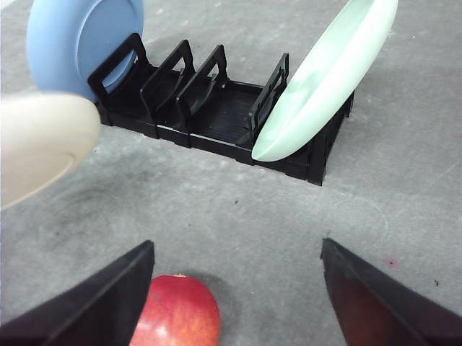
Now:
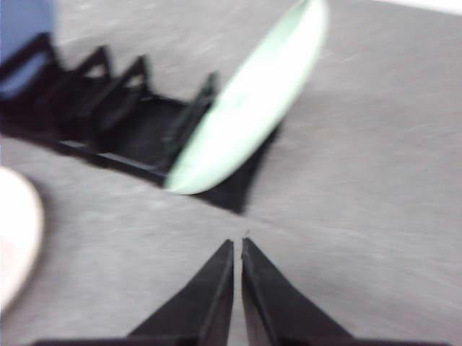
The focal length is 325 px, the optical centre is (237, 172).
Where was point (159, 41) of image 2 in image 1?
[229, 35]
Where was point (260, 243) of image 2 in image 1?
[341, 208]
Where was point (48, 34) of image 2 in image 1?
[139, 33]
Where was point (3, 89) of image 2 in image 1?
[105, 84]
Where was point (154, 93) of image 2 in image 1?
[230, 79]
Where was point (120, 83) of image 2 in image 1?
[202, 71]
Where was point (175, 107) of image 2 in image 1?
[251, 90]
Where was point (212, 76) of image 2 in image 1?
[287, 57]
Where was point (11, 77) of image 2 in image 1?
[111, 73]
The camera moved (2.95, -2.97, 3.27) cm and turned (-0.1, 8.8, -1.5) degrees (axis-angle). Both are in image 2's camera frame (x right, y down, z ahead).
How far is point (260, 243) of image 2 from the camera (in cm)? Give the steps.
Match in image 1: (341, 208)
Lens distortion: small
Corrected for the turn = (341, 208) rotated by (0.1, -8.8, 1.5) degrees = (287, 208)
Disparity in y = 208 - 243 = -35 px
Pixels from centre = 208 - 172 = 36 px
Depth = (focal length * move down - pixels from centre * move ahead) / disparity = (325 * (-2.97) - 36 * 3.27) / (-35) = (-965.25 - 117.72) / (-35) = -1082.97 / (-35) = 30.9 cm
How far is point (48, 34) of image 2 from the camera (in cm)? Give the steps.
Match in image 1: (139, 33)
Lens distortion: small
Corrected for the turn = (139, 33) rotated by (0.1, -8.8, 1.5) degrees = (85, 21)
Disparity in x = 85 - 48 = 37 px
Pixels from centre = 85 - 237 = -152 px
Depth = (focal length * move right - pixels from centre * move ahead) / disparity = (325 * 2.95 - (-152) * 3.27) / 37 = (958.75 - (-497.04)) / 37 = 1455.79 / 37 = 39.3 cm
